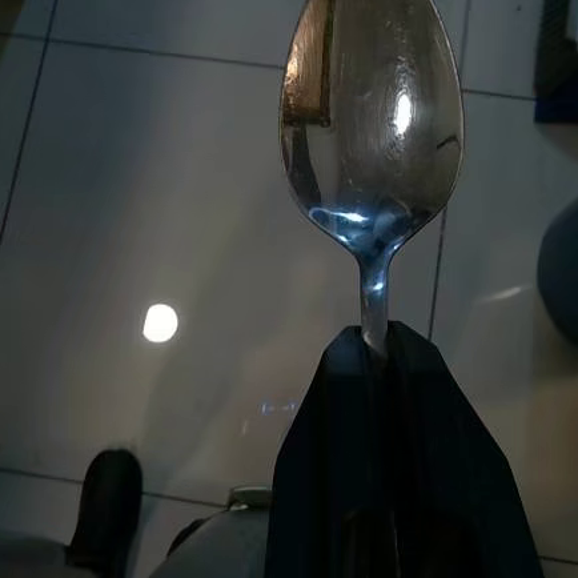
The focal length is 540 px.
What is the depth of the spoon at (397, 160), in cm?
11.5
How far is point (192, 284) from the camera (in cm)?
65.3
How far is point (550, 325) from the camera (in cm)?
64.2
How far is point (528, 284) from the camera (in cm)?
64.7
